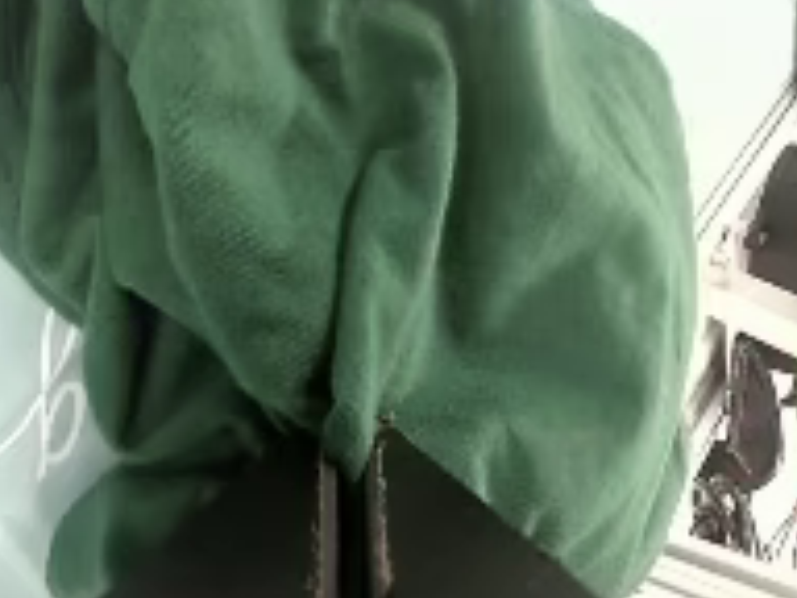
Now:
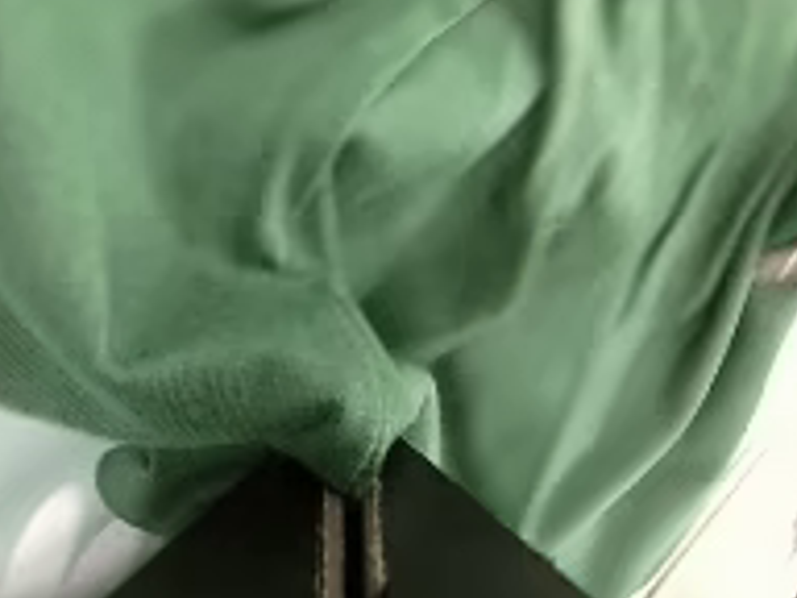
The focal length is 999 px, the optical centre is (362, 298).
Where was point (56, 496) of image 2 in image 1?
out of view
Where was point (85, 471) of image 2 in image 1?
out of view
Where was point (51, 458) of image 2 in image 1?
out of view
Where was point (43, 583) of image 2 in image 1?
out of view
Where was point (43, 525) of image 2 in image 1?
out of view
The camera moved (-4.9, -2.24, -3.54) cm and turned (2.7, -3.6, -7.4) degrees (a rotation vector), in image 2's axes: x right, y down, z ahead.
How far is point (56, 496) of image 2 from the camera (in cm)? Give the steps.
Same point in image 1: out of view, so can't triangulate
Estimated depth: about 20.9 cm
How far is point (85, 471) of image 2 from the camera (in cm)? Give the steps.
Same point in image 1: out of view, so can't triangulate
Estimated depth: about 21.2 cm
